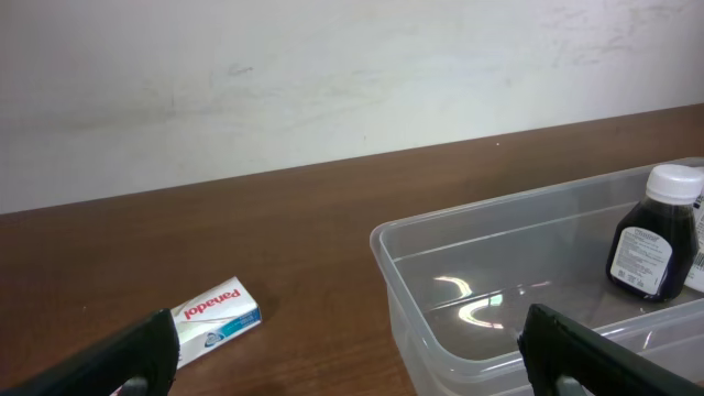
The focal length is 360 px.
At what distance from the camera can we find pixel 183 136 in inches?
22.12

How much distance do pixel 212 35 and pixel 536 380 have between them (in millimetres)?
561

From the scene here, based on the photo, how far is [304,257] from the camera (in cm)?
40.0

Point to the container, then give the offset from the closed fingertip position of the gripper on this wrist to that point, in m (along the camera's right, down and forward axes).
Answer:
[462, 287], offset (0.096, 0.043, 0.213)

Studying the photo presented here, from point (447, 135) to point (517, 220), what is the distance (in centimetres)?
38.2

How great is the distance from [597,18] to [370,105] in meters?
0.42

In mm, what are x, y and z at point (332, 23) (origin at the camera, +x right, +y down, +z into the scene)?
(-31, -262, 532)

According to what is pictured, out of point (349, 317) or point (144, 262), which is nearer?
point (349, 317)

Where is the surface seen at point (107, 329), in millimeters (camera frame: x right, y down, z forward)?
(-232, 123, 333)

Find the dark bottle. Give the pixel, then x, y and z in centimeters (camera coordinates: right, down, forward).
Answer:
(651, 248), at (23.6, 3.9, 27.9)

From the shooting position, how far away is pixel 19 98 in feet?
1.63

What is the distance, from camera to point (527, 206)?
288mm

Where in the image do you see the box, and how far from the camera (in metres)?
(215, 317), 0.296 metres

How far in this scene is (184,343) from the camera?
27.9 centimetres

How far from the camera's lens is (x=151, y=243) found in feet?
1.49

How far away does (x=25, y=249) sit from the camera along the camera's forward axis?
47.0 cm

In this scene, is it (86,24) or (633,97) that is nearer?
(86,24)

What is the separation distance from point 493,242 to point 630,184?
0.430 feet

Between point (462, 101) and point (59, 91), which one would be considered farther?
point (462, 101)

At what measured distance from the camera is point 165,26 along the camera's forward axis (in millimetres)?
492
